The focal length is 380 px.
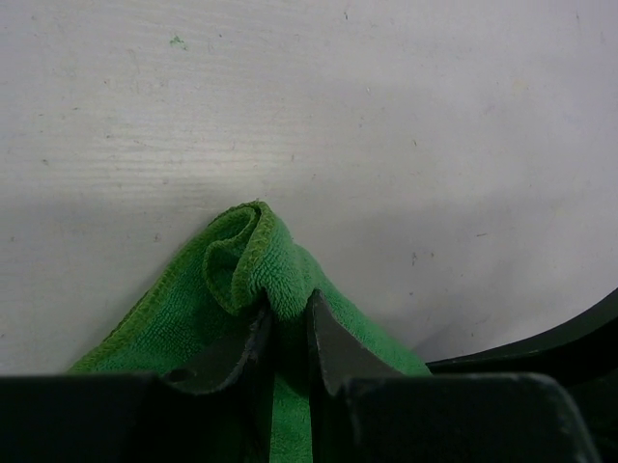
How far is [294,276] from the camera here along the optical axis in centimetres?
13.6

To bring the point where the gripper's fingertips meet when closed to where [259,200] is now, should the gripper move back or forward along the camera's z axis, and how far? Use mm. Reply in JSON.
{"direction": "forward", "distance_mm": 18}

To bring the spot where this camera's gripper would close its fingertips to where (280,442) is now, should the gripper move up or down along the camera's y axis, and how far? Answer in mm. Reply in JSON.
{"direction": "down", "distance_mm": 72}

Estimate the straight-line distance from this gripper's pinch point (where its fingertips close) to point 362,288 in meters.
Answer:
0.06

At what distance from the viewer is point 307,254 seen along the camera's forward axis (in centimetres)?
17.6

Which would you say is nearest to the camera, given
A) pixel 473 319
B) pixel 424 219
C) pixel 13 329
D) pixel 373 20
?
pixel 13 329

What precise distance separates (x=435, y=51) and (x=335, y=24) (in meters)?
0.07

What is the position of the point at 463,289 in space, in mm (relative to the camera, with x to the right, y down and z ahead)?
(95, 36, 241)

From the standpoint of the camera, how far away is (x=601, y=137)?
12.98 inches

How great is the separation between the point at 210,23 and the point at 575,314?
350mm

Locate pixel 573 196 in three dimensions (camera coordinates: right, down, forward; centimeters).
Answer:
(21.4, -3.2, 30.9)

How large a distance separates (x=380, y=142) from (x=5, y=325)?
17.7cm

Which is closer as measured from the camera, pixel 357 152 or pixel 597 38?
pixel 357 152

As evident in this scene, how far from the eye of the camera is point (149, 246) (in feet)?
0.47

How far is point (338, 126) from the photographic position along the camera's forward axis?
0.612 feet

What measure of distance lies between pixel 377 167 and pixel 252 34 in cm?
8.8

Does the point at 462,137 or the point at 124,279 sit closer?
the point at 124,279

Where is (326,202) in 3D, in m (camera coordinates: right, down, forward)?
(0.006, -0.016, 0.185)

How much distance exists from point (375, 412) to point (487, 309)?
0.25m

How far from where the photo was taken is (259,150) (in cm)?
16.6

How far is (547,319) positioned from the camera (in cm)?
29.7

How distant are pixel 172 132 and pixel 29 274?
0.231ft

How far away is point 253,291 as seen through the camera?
128mm

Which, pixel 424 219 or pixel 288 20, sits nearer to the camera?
pixel 288 20

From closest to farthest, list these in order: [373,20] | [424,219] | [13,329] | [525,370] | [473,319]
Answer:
[13,329], [525,370], [373,20], [424,219], [473,319]

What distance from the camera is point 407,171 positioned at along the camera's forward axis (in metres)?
0.21

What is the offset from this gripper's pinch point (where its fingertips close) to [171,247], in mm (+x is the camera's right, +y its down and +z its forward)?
(-49, -19, 0)
